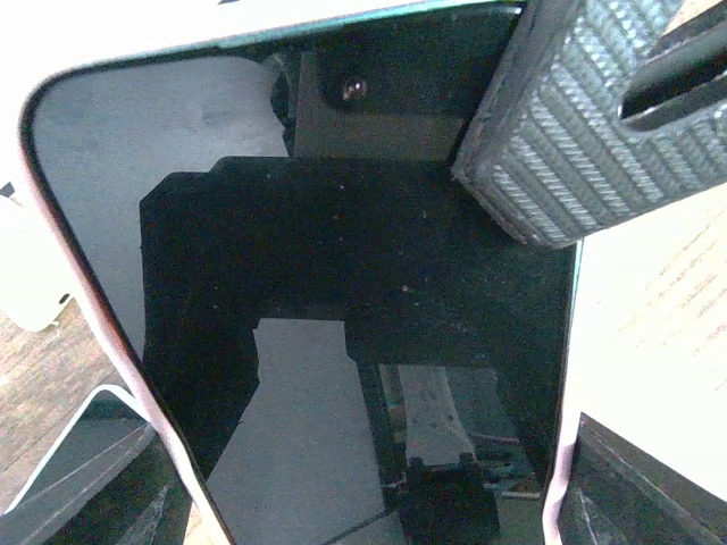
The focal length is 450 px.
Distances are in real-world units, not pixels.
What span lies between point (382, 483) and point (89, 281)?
2.42 inches

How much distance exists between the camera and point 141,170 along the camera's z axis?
2.25 inches

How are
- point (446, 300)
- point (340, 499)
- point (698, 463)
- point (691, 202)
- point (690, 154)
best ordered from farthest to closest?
1. point (691, 202)
2. point (698, 463)
3. point (340, 499)
4. point (446, 300)
5. point (690, 154)

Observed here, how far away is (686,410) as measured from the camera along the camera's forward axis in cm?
26.9

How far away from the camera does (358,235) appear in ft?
0.202

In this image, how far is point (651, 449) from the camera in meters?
0.268

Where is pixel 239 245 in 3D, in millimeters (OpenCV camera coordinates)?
(-18, -4, 63)

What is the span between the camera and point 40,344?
14.82 inches

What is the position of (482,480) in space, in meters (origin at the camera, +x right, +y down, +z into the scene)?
(0.022, 0.039, 0.084)

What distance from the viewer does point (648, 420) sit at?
0.272 metres

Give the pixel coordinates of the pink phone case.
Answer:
(68, 284)

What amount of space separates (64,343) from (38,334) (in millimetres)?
30

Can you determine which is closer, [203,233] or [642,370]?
[203,233]

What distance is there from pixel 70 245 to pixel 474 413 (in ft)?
0.221

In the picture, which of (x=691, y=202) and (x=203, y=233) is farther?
(x=691, y=202)

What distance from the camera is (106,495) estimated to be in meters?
0.061

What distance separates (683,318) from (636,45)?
0.309 meters

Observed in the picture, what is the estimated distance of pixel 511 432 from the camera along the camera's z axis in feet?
0.257
